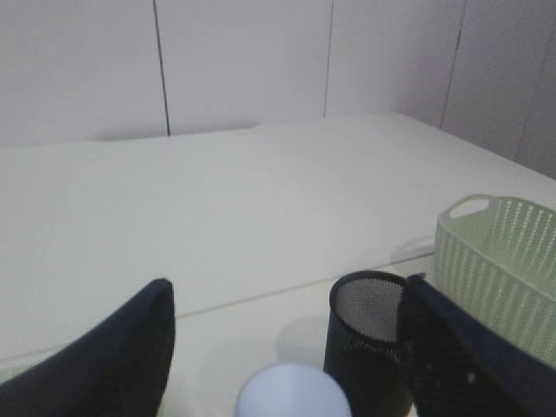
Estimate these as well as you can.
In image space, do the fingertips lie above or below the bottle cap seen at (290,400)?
Above
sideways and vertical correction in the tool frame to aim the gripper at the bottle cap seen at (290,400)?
Right: 0.002 meters / down: 0.040 meters
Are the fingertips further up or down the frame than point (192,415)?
Up
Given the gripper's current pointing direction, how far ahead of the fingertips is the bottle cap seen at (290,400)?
~0.006 meters
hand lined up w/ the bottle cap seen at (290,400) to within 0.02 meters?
No
